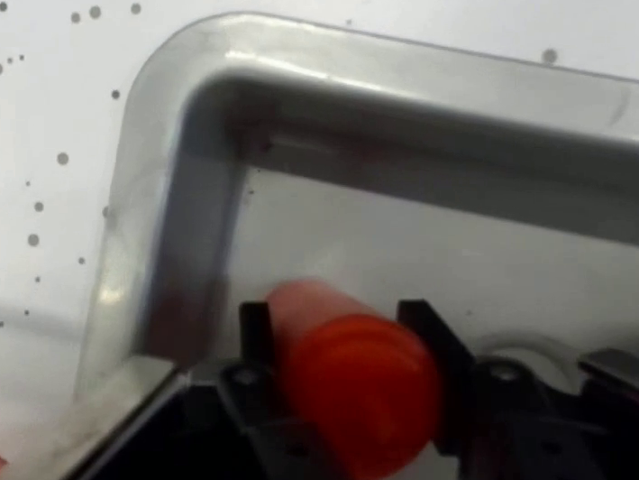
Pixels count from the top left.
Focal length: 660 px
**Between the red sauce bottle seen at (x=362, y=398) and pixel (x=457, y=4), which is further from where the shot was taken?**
pixel (x=457, y=4)

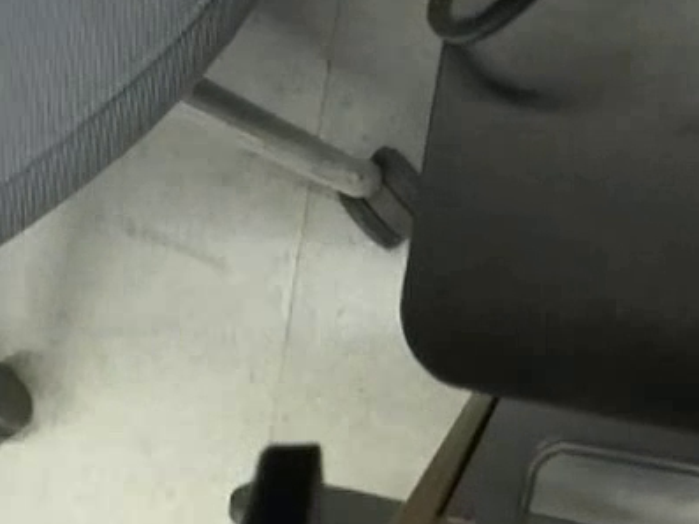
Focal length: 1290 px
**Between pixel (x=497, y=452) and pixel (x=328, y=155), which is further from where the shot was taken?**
pixel (x=328, y=155)

